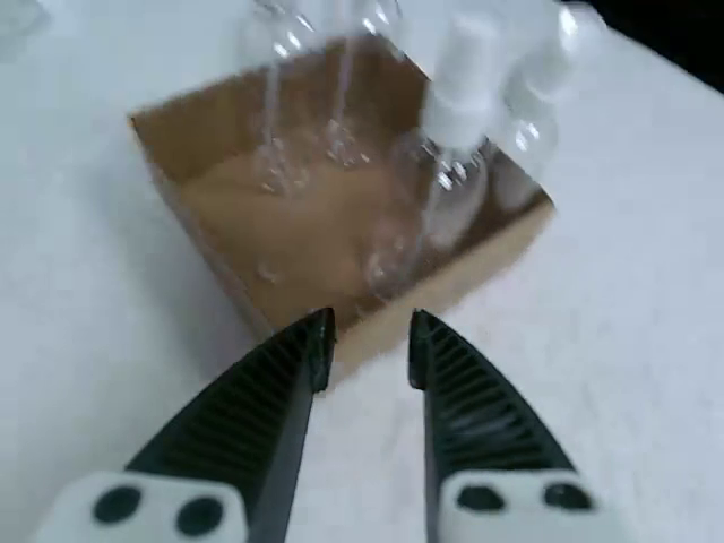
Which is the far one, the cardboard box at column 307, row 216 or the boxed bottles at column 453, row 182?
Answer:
The cardboard box, it's more distant.
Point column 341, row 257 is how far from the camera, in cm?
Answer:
I'd estimate 30 centimeters.
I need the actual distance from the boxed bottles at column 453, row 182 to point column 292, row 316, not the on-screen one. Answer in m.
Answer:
Just about 0.11 meters.
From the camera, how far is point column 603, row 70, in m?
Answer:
0.43 meters, roughly.
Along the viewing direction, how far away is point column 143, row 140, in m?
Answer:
0.27 meters.
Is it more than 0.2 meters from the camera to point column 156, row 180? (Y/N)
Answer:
Y
